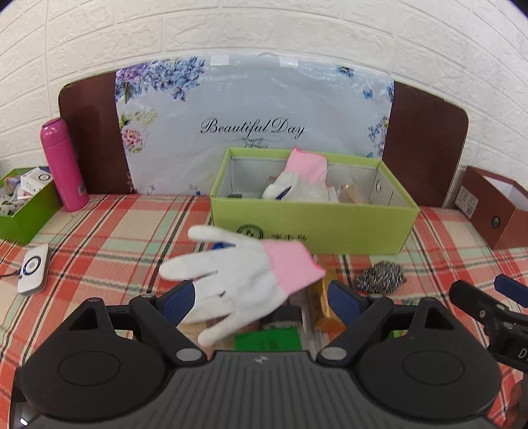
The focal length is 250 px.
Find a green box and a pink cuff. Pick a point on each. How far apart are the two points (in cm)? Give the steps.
Green box: at (338, 228), depth ≈ 30.7 cm
Pink cuff: at (294, 267), depth ≈ 26.2 cm
Offset in the image plane ≈ 7.6 cm
Depth offset = 30.7 - 26.2 = 4.5 cm
Distance = sqrt(offset in the image plane^2 + depth offset^2) = sqrt(7.6^2 + 4.5^2) = 8.8 cm
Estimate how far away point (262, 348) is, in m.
0.215
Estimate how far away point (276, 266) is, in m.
0.259
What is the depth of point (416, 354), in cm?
5.2
